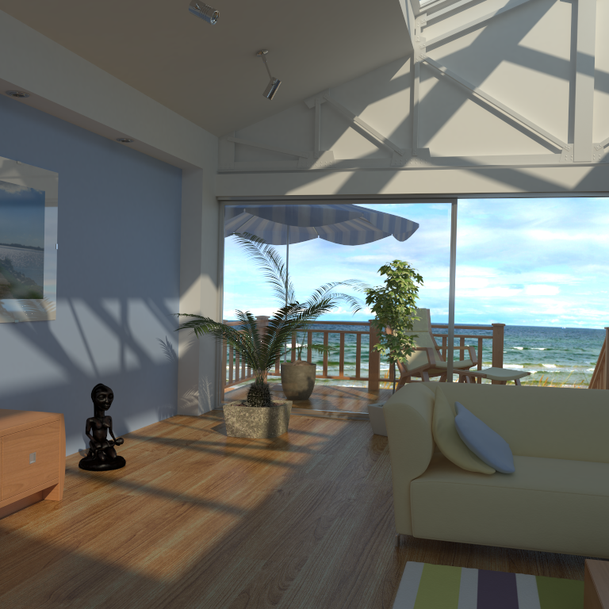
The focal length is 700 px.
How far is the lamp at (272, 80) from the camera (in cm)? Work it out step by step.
Edges: (264, 49), (272, 99)
Real span: about 37.7 cm
Apparent span = sqrt((272 - 264)^2 + (99 - 49)^2) = 51 px
Distance from the camera = focal length * real span / apparent span = 700 * 37.7 / 51 = 517.5 cm
